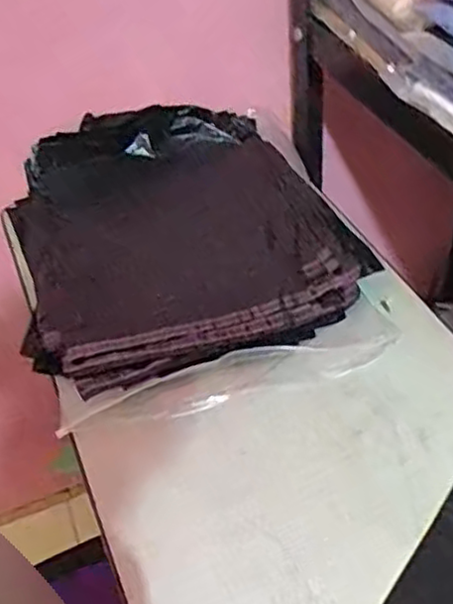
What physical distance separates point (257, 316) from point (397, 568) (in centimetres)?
32.7

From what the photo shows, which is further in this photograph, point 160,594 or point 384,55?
point 384,55

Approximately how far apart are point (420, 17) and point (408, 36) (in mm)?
22

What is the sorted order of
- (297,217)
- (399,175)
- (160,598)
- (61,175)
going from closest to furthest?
(160,598), (297,217), (61,175), (399,175)

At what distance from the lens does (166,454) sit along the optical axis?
0.730 metres

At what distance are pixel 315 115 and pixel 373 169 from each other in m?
0.182

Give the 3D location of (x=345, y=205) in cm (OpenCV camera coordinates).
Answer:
(21.6, -17.4, 129.3)

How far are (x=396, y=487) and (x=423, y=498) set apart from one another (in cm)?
2.7

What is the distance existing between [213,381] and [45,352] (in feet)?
0.676

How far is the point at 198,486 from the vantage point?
704 mm

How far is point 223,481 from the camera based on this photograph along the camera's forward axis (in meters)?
0.711

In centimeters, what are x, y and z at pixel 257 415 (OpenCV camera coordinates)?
(3.3, 12.1, 76.4)

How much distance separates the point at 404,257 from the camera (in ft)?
4.643

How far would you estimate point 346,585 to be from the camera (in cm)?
63.3

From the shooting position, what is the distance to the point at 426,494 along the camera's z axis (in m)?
0.694

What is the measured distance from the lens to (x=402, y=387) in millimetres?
783

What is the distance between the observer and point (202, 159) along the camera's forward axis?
1.146 meters

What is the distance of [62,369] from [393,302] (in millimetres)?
400

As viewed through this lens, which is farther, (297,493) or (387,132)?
(387,132)

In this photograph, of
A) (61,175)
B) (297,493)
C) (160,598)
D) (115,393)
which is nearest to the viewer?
(160,598)

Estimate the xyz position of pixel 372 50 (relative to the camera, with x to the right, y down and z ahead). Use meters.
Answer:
(0.173, -0.299, 0.850)

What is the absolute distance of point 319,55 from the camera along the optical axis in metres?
1.010

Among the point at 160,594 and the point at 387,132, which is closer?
the point at 160,594
